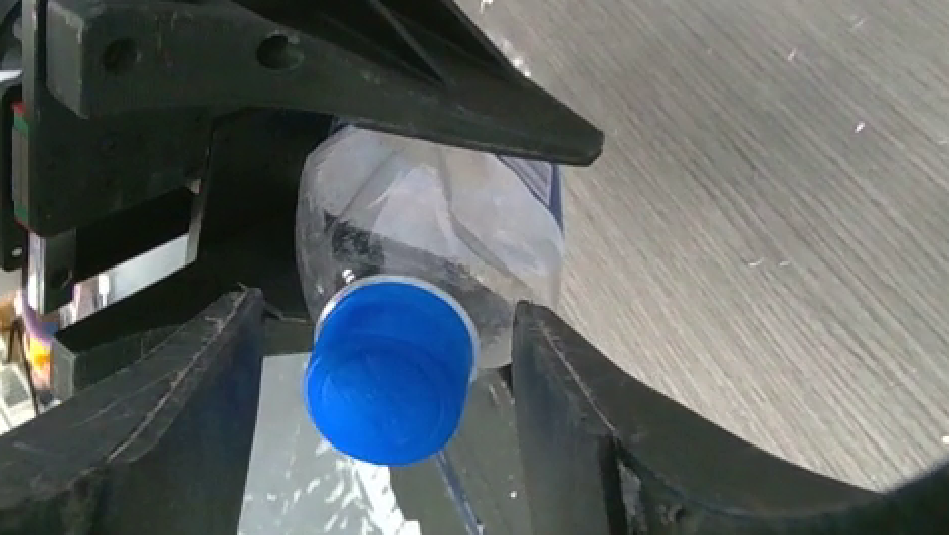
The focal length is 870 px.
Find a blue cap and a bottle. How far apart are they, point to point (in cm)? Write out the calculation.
Blue cap: at (393, 359), depth ~ 15.3 cm
Bottle: at (429, 220), depth ~ 18.2 cm
Gap across the image ~ 2.5 cm
Depth gap = 18.2 - 15.3 = 2.9 cm
Straight-line distance = sqrt(gap across the image**2 + depth gap**2) = sqrt(2.5**2 + 2.9**2) = 3.8 cm
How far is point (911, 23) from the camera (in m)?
0.258
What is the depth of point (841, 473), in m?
0.267
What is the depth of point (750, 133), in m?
0.300
